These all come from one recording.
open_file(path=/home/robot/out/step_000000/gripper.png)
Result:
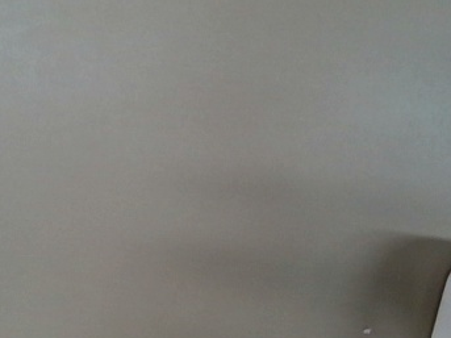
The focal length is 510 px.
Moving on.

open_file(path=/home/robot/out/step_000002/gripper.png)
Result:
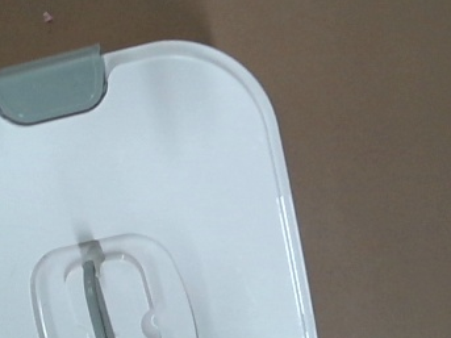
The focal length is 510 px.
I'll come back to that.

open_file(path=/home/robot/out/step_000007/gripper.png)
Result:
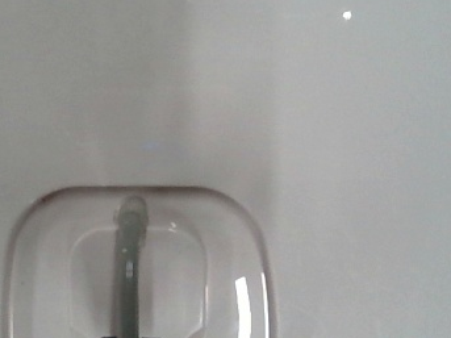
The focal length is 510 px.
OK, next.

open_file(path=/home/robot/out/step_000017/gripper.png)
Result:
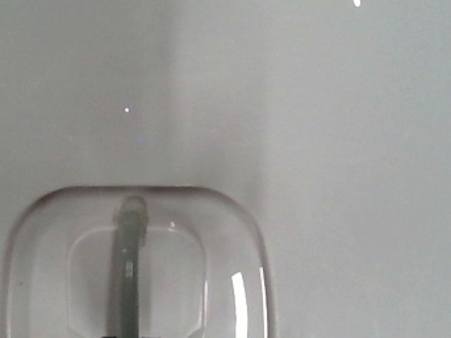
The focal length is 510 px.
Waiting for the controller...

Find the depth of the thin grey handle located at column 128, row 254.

Around 0.16 m.

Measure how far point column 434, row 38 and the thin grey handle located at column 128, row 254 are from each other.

Around 0.12 m.

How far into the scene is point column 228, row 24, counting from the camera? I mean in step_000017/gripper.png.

Around 0.17 m.

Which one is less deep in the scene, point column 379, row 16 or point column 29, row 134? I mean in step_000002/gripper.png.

Point column 29, row 134.

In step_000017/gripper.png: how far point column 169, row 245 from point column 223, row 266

Around 0.02 m.

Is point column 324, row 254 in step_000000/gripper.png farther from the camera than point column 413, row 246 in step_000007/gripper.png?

Yes.

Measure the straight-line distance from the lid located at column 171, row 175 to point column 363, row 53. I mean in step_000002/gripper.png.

Around 0.23 m.

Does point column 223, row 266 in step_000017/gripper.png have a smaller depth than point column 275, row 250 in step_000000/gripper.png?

Yes.

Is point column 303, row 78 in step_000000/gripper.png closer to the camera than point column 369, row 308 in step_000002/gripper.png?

No.

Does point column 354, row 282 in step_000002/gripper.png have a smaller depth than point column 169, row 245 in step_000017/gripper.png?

No.

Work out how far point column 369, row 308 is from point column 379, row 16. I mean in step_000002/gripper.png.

Around 0.25 m.

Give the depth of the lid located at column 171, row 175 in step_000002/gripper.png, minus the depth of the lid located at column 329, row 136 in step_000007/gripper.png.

0.11 m.

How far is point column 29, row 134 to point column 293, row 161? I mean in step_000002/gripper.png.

Around 0.24 m.

